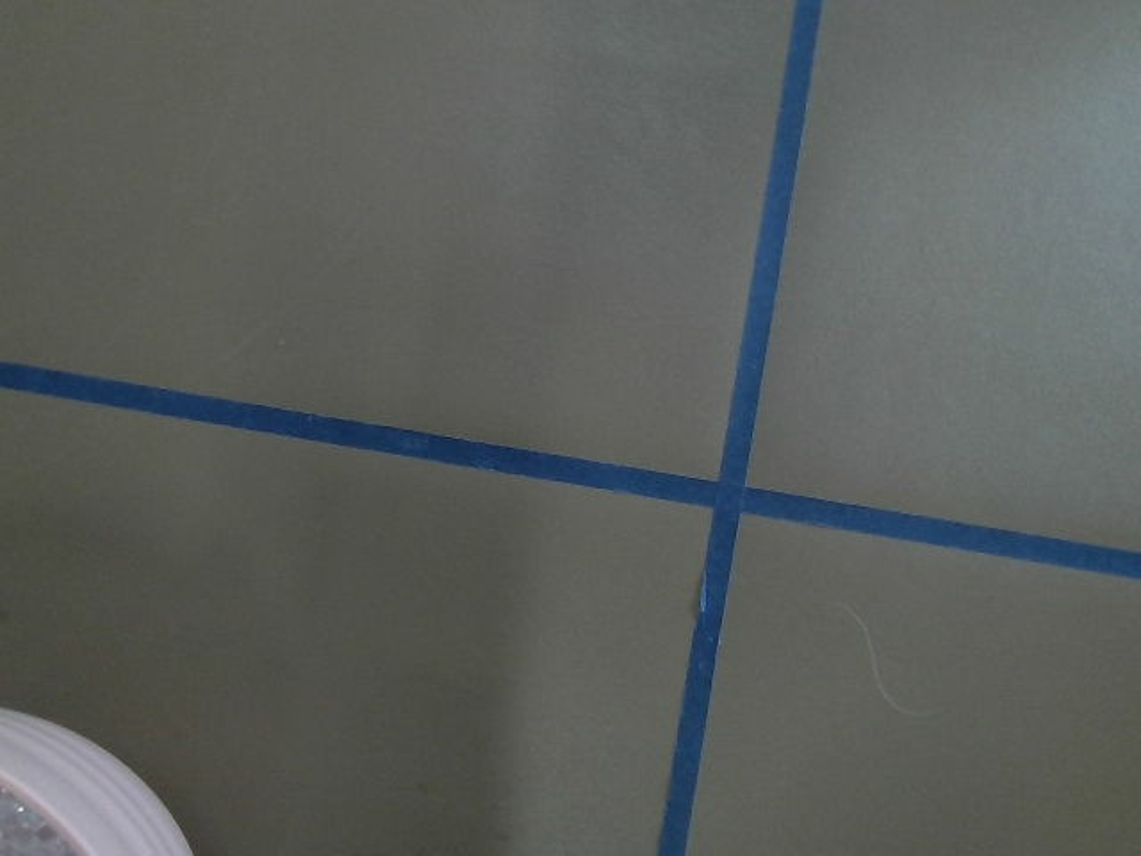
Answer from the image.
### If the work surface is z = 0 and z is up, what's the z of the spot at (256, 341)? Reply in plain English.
It's 0.000 m up.

